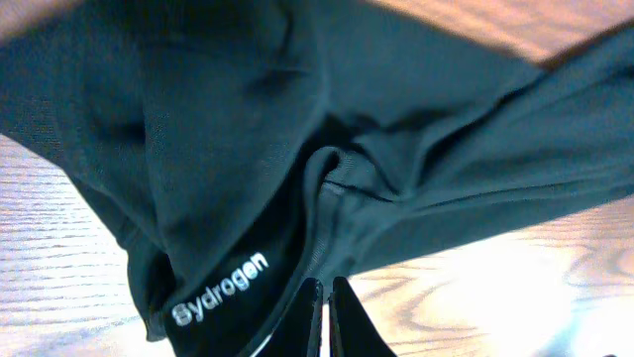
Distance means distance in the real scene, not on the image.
How far apart, point to point, are the point at (197, 74) and the point at (152, 313)? 5.6 inches
Which one's nearer, the point at (492, 58) or the point at (84, 31)? The point at (84, 31)
If you measured straight from the point at (13, 244) to the point at (167, 99) with a ruler, what would you get? 4.7 inches
Could you tell me how far apart the point at (84, 31) and the point at (122, 232) really are? 4.2 inches
From this vantage point, how far off is the point at (152, 313)? 7.4 inches
I'd like the distance from the camera to the point at (197, 74). 6.9 inches
